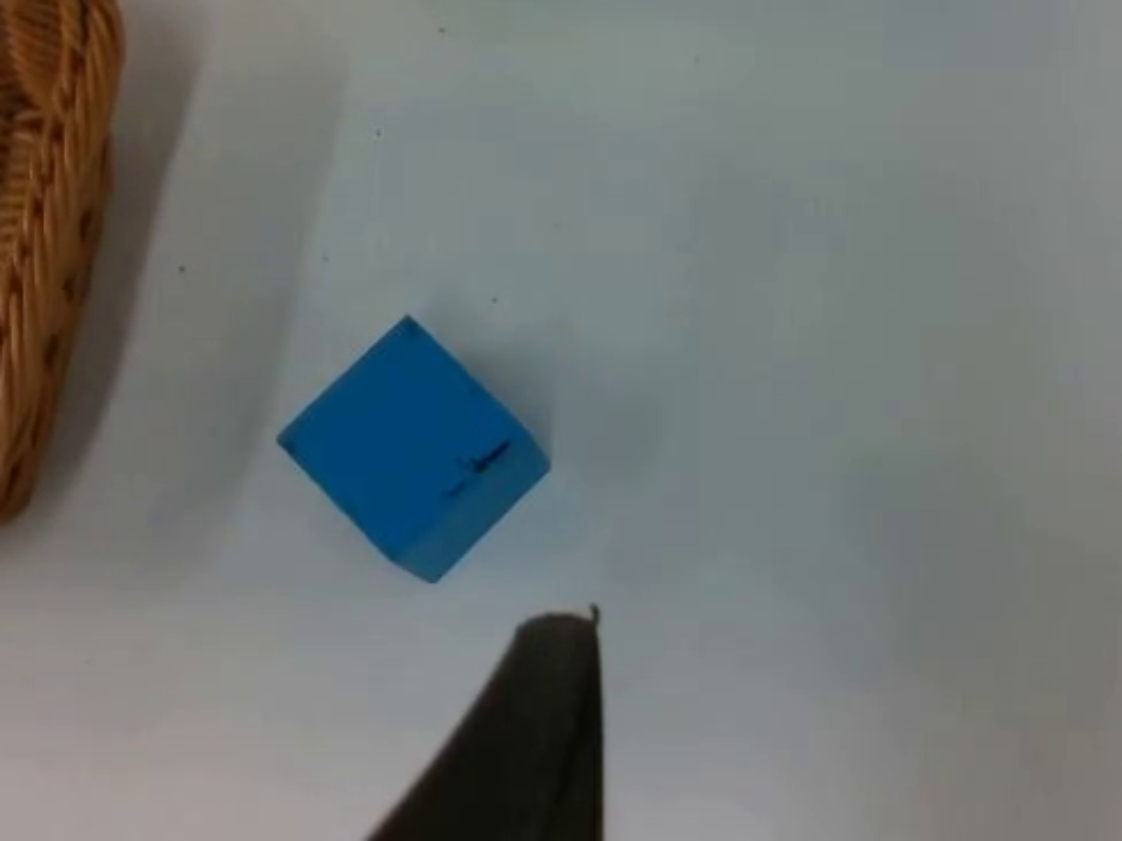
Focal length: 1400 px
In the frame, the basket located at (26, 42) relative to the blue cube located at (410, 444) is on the left.
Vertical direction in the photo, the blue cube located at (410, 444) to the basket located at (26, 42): up.
